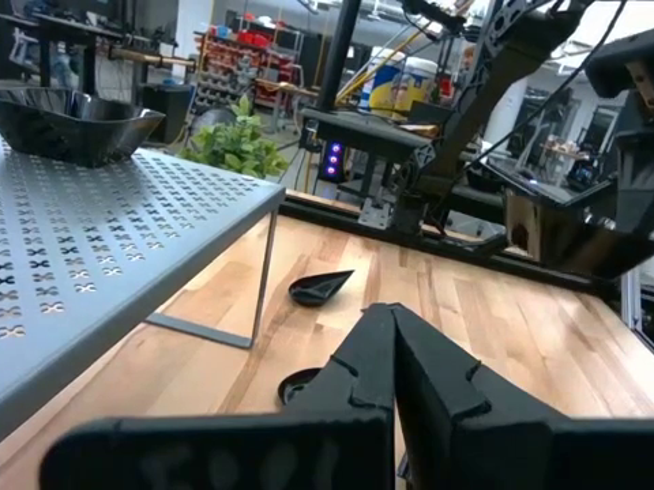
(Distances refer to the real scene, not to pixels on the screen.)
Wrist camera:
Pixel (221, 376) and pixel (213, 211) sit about 17.5 centimetres from each other.
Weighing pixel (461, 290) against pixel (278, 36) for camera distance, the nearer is pixel (461, 290).
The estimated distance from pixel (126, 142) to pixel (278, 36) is 403.1 centimetres.
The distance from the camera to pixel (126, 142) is 32.7 centimetres.
